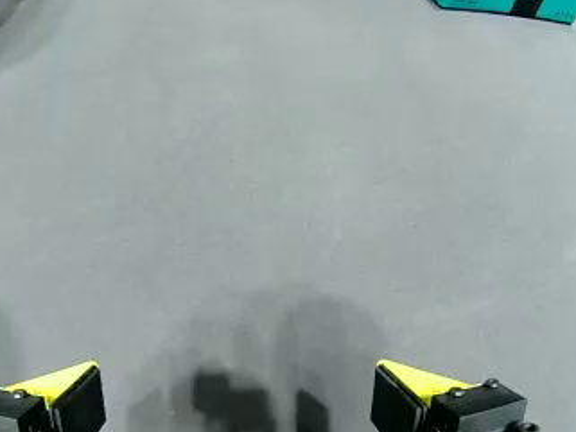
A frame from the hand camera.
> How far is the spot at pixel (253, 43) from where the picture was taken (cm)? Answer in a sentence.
The spot at pixel (253, 43) has a depth from the camera of 35.0 centimeters.
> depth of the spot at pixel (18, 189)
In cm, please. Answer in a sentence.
The estimated depth of the spot at pixel (18, 189) from the camera is 27.1 centimeters.
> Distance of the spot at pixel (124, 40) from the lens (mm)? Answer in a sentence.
The estimated depth of the spot at pixel (124, 40) from the camera is 350 millimeters.
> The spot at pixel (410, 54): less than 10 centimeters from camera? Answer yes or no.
no
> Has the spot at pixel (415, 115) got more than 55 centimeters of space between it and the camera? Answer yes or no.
no
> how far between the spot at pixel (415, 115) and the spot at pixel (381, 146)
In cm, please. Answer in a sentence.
Taking depth into account, the spot at pixel (415, 115) and the spot at pixel (381, 146) are 5.3 centimeters apart.
